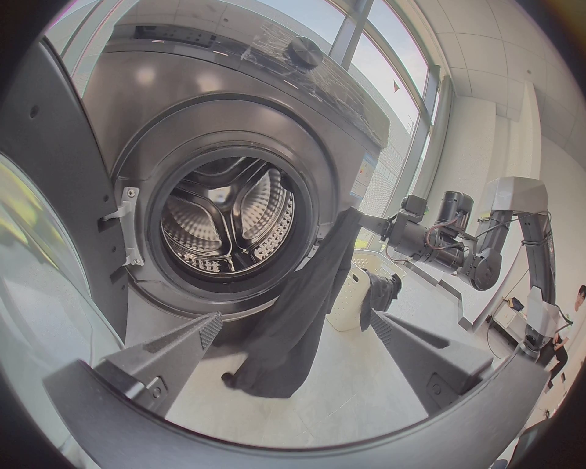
- How far back from the lens is pixel (327, 93)?
- 218mm.
- Is it more than 890mm from the camera to the basket seen at (351, 292)?
- Nope.
- Of pixel (281, 116) and pixel (159, 163), which sits deeper in the scene?
- Pixel (281, 116).
